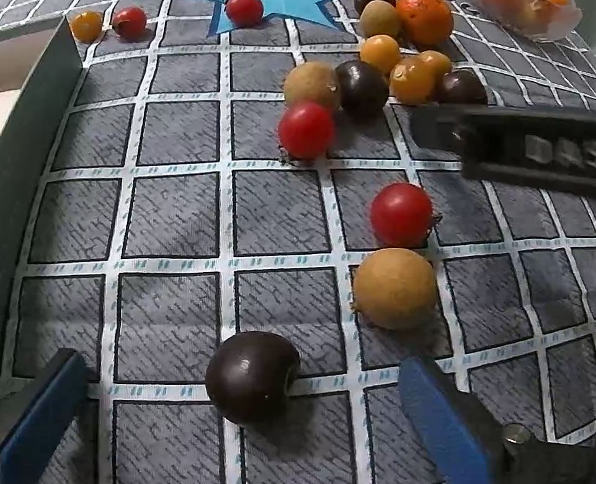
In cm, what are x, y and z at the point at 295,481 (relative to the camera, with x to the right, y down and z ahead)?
(0.2, 7.0, 9.7)

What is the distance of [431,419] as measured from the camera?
91mm

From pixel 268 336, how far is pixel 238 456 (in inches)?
1.50

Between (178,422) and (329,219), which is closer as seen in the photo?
(178,422)

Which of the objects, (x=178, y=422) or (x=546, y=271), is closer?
(x=178, y=422)

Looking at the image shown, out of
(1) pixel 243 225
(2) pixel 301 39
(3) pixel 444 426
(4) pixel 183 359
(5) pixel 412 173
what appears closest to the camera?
(3) pixel 444 426

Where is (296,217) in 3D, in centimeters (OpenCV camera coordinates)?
(0.0, -0.9, 14.0)

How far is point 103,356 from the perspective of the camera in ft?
0.345

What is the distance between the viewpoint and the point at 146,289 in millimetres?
118

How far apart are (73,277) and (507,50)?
319 mm

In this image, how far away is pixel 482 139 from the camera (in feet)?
0.307

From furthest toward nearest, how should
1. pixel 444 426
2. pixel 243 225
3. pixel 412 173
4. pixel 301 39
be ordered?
pixel 301 39
pixel 412 173
pixel 243 225
pixel 444 426

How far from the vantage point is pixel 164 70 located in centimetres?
17.3

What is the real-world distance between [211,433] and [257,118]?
0.419 feet

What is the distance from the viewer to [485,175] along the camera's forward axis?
0.096m

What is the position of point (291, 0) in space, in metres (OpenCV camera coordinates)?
(0.001, -0.164, 0.224)

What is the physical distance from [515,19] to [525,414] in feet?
0.991

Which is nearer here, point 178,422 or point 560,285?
point 178,422

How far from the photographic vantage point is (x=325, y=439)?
0.104 metres

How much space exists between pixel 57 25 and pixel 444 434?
0.769 ft

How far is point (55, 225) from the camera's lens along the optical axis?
0.123 m

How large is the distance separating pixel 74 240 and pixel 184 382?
66 millimetres

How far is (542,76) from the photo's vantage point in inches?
9.11
